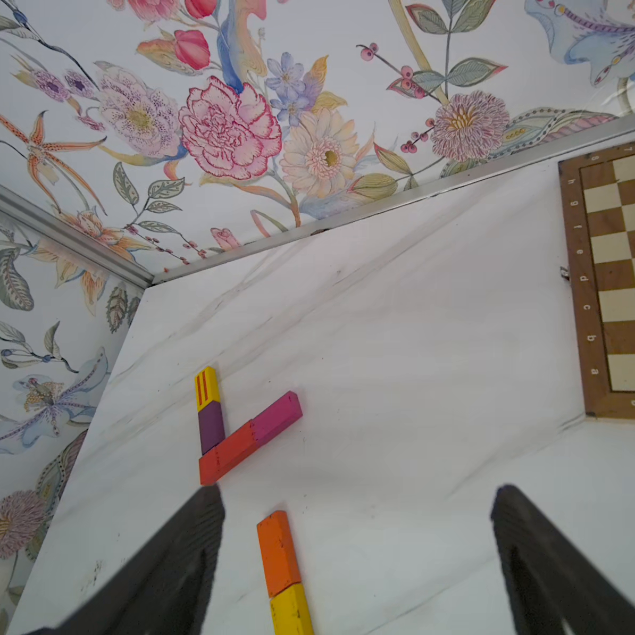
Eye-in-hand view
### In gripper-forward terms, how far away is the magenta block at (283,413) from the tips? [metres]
0.249 metres in the pointing direction.

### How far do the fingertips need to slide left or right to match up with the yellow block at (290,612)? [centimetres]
Probably 5.6 centimetres left.

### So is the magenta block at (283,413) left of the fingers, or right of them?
Left for the magenta block at (283,413).

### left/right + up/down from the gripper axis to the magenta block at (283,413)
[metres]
The gripper should go 0.083 metres left and 0.194 metres down.

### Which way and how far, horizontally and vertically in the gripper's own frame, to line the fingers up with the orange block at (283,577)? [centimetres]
The alignment correction needed for the orange block at (283,577) in gripper coordinates is 6.6 centimetres left and 26.0 centimetres down.

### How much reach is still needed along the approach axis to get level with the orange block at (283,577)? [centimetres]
12.3 centimetres in the pointing direction.

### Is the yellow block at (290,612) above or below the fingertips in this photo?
The yellow block at (290,612) appears below the fingertips in the photo.

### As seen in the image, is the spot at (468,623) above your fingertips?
No.

